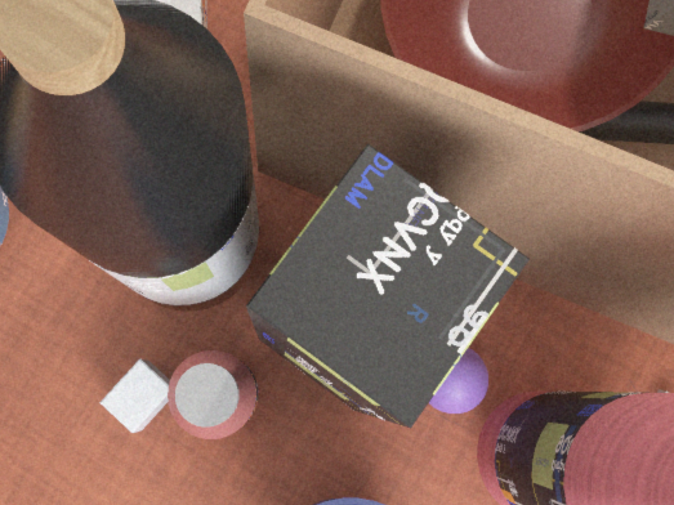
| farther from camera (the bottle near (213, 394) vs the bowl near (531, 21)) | the bowl |
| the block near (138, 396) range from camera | 45.1cm |
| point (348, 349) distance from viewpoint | 28.4cm |
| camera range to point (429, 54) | 49.8cm |
